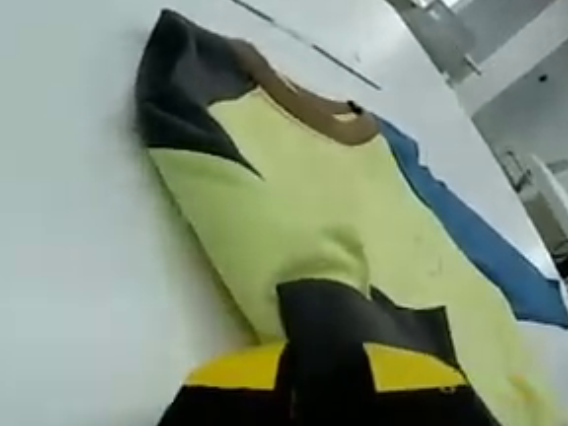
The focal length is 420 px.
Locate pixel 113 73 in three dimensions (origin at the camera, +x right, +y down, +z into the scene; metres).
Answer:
(-0.079, -0.061, 0.170)

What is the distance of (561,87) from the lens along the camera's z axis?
4009 mm

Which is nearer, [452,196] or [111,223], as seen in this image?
[111,223]

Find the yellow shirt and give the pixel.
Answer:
[320,225]

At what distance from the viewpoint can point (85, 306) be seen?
0.111 metres

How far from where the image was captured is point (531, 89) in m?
4.272

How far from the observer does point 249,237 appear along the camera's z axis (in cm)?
14.3

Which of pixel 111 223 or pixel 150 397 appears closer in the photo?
pixel 150 397

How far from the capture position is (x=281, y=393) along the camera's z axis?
0.314 ft

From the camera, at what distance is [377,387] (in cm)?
9.1

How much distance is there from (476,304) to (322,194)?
0.152 meters

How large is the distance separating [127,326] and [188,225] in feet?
0.159

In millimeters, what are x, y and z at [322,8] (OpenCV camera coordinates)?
(45, -255, 476)

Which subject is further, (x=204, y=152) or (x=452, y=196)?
(x=452, y=196)

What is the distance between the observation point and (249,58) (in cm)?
23.7

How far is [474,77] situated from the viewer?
3722 millimetres

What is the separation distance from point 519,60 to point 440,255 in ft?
14.494

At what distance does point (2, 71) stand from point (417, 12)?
2.876 metres
